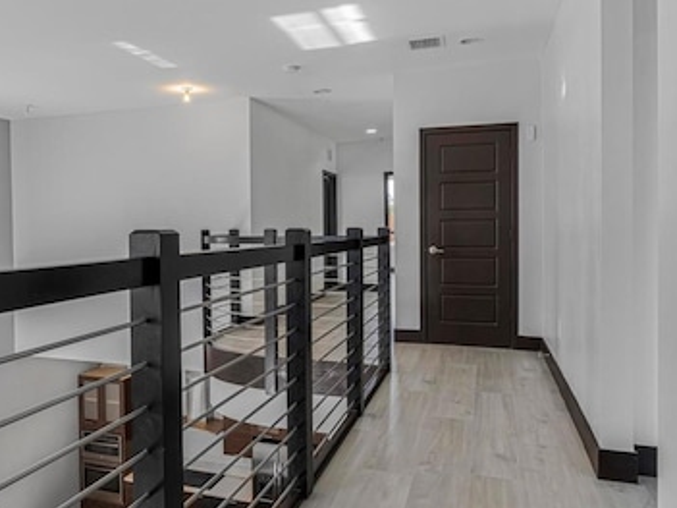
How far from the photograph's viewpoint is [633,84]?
8.08 ft

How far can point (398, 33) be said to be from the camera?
13.6ft

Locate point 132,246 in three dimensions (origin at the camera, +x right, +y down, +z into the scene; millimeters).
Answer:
(-459, -18, 1191)

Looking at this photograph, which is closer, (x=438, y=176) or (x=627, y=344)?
(x=627, y=344)

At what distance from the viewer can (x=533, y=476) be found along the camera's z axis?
245 cm

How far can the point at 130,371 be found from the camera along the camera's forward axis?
3.79ft

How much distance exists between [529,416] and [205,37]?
10.8ft

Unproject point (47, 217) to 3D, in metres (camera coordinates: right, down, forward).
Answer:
(-3.71, -0.47, 6.69)

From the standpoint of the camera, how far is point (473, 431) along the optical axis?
2894 millimetres

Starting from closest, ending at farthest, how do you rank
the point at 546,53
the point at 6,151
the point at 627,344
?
the point at 627,344, the point at 546,53, the point at 6,151

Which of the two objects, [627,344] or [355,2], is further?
[355,2]

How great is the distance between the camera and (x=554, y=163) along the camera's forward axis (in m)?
4.19

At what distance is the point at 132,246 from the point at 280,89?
16.1 feet

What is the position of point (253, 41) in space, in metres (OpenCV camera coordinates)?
(-0.66, -1.63, 4.17)

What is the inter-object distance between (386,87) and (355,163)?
443 centimetres

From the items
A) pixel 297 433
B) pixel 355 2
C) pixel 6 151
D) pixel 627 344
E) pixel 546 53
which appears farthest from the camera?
pixel 6 151

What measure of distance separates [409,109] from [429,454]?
11.3 ft

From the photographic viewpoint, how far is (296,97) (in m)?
6.16

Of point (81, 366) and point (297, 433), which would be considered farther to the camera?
point (81, 366)

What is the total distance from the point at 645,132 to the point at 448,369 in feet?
7.23

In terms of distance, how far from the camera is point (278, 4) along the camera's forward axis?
11.4 ft

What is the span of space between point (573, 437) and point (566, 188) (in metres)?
1.46

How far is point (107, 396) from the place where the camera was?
23.5ft
